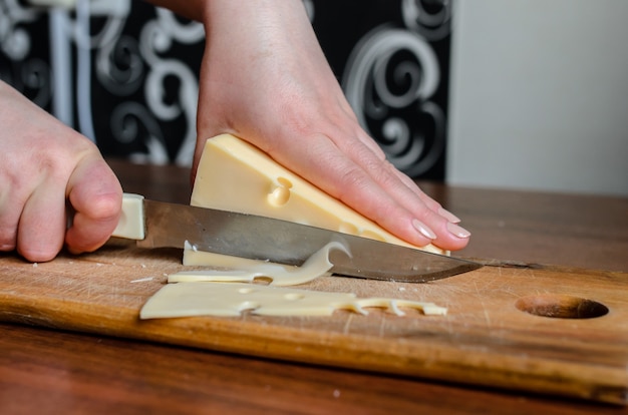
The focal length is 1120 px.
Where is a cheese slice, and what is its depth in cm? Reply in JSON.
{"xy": [263, 303], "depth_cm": 54.2}
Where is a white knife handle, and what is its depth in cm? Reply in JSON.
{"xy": [130, 218], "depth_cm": 63.3}
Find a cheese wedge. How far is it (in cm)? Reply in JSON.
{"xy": [274, 192], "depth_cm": 62.4}
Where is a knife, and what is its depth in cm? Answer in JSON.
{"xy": [278, 242], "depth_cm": 61.1}
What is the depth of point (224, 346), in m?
0.523
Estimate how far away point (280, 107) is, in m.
0.665
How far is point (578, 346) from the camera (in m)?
0.502
